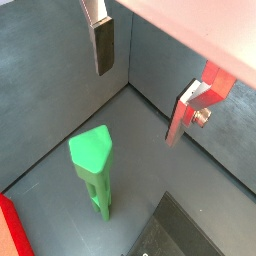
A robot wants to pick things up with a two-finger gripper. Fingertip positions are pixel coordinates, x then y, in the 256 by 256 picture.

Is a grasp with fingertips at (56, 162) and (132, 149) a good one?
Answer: Yes

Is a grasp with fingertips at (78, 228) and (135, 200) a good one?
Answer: No

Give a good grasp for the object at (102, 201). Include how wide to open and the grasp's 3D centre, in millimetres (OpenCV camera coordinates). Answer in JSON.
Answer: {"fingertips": [[68, 182], [123, 156]], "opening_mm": 62, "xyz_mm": [-30, 32, 168]}

